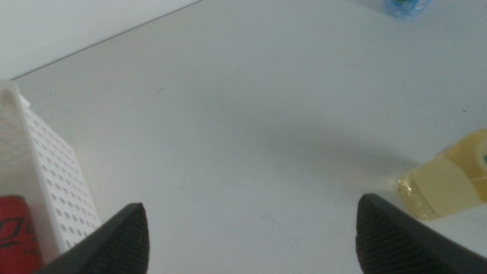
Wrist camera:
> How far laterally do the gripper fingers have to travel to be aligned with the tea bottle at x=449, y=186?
right 0.202 m
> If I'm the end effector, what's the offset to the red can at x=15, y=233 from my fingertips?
left 0.235 m, down 0.145 m, forward 0.192 m
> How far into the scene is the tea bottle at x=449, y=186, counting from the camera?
0.346 m
